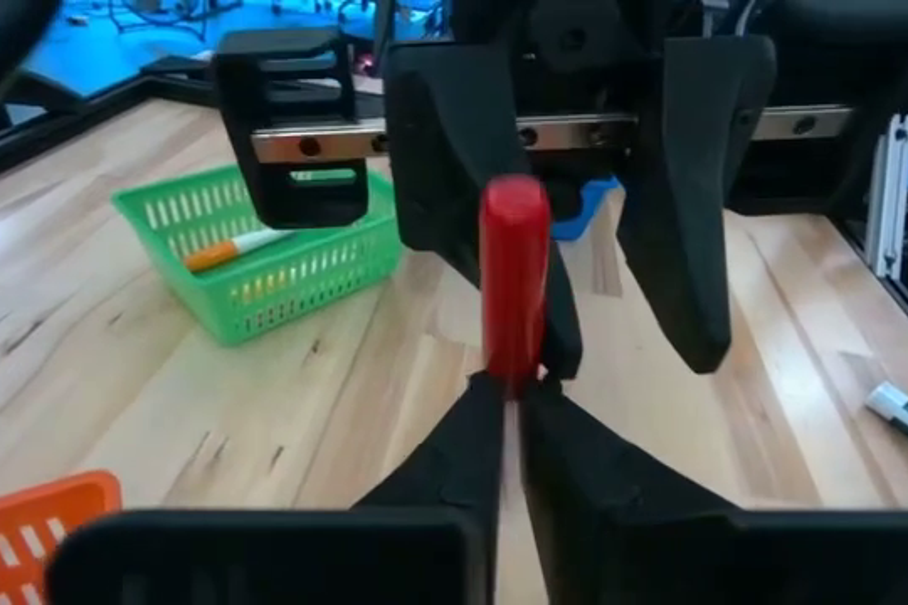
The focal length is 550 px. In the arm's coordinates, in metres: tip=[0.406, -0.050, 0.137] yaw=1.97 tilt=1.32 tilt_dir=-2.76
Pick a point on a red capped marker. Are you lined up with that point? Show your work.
Red capped marker: pixel (513, 278)
Going straight down, the gripper lands at: (512, 402)
Error right in the picture ≈ -0.005 m
Error up in the picture ≈ -0.008 m (as if seen from straight overhead; perspective puts the point's pixel above the landing spot)
Picture right, in the arm's axes = (cos(yaw), sin(yaw)) = (cos(1.97), sin(1.97)) = (-0.389, 0.921)
Picture up, in the arm's axes = (-sin(yaw), cos(yaw)) = (-0.921, -0.389)
Move = error right × picture right + error up × picture up = -0.005 × (-0.389, 0.921) + (-0.008) × (-0.921, -0.389) = (0.009, -0.001) m
Goal = tip + move = (0.406, -0.050) + (0.009, -0.001) = (0.415, -0.051) m
Length of the move = √(0.009² + (-0.001)²) = 0.009 m
Lined up (within 0.02 m)? 0.009 < 0.02, so yes
